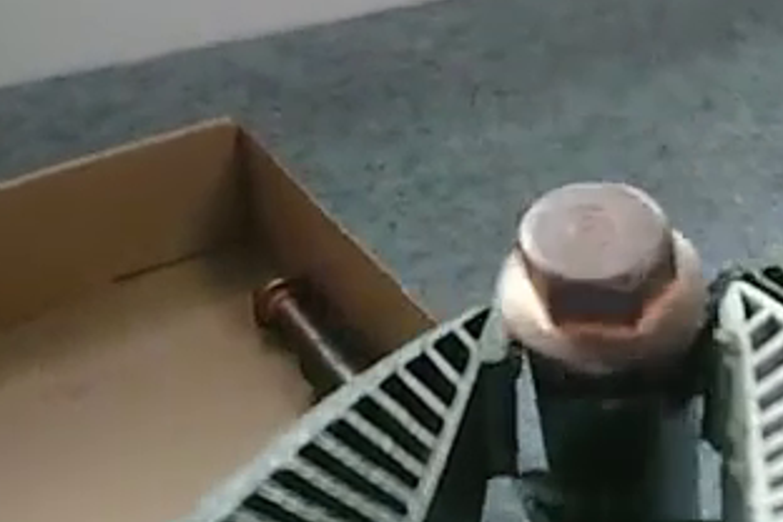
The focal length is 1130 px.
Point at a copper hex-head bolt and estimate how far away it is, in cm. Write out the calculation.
Location: (603, 289)
Endpoints: (500, 278), (701, 278)
Size in pixels = 701 − 500 = 201 px
True size ≈ 2.2 cm
Distance = focal length × true size ÷ size in pixels = 1130 × 2.2 ÷ 201 = 12.4 cm
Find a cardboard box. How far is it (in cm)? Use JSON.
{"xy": [13, 372], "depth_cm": 34.8}
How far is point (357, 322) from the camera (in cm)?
35.4
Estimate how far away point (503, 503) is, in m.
0.32
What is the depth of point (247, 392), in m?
0.35
